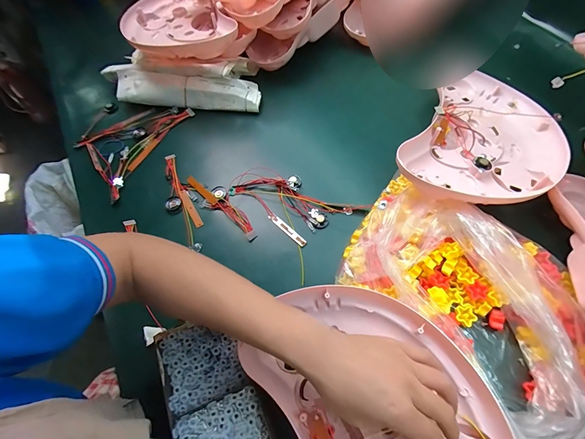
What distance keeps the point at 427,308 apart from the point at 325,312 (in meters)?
0.131

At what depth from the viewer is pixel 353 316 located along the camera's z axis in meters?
0.387

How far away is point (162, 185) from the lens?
1.785 ft

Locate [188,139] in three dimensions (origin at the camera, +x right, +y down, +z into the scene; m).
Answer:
(-0.205, -0.157, 0.609)

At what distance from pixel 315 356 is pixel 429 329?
0.158 metres

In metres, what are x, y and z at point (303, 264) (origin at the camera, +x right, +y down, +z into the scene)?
(0.017, 0.069, 0.469)

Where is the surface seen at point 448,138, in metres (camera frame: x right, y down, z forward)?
(0.270, -0.141, 0.535)

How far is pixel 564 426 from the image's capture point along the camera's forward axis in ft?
1.000

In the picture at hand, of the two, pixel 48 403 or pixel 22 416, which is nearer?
pixel 22 416

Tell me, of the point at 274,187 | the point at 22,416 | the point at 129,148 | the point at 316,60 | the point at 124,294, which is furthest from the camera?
the point at 316,60

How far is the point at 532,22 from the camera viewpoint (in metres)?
0.690

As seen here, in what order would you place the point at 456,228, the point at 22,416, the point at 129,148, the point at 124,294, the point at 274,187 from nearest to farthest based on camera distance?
1. the point at 22,416
2. the point at 124,294
3. the point at 456,228
4. the point at 274,187
5. the point at 129,148

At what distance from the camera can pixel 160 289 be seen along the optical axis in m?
0.307

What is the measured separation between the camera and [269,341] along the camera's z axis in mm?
287

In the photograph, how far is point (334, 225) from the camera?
1.620ft

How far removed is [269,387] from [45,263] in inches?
9.89

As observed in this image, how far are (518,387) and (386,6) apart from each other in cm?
80.0

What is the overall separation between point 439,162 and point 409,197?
0.087m

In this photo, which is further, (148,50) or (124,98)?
(124,98)

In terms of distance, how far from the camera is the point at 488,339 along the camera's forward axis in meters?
0.400

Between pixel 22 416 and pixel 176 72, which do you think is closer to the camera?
pixel 22 416

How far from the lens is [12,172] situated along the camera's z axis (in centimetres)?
179.5

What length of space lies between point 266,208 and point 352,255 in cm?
17.3
